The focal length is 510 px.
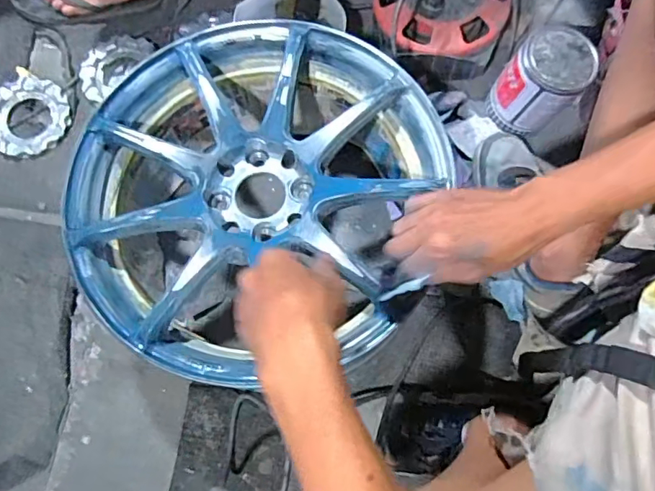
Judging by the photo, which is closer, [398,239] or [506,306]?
[398,239]

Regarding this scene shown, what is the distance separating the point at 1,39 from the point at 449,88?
760mm

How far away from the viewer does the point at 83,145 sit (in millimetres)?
589

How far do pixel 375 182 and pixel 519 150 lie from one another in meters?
0.288

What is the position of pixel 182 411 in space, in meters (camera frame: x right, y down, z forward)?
(-0.198, 0.227, 0.691)

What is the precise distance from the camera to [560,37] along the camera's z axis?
69.8cm

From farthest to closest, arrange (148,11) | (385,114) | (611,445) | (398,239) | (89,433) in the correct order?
(148,11) > (89,433) > (385,114) > (398,239) > (611,445)

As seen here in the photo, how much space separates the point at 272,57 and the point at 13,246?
486 mm

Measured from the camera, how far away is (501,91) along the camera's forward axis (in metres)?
0.755

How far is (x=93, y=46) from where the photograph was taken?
841mm

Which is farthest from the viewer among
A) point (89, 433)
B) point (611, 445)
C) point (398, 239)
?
point (89, 433)

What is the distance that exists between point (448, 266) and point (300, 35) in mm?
351

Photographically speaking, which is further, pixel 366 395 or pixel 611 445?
pixel 366 395

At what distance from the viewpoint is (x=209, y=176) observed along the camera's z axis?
59.3 cm

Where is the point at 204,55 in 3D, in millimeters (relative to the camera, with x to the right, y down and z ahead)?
(-155, -239, 639)

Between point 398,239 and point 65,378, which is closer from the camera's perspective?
point 398,239

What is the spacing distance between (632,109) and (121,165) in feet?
1.867

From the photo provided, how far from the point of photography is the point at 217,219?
1.919 ft

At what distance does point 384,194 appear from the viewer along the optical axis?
1.825 ft

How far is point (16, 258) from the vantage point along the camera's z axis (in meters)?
0.759

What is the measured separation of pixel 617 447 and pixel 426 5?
63.4 cm

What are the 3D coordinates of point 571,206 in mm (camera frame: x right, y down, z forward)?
(193, -31, 410)

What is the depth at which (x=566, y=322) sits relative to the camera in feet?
1.915
